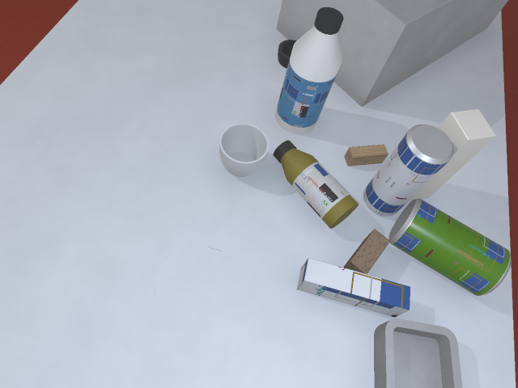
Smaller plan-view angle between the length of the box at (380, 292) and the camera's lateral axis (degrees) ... 14°
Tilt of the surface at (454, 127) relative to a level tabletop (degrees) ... 89°
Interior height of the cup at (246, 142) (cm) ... 4.7 cm
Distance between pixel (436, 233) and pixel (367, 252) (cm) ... 8.0 cm
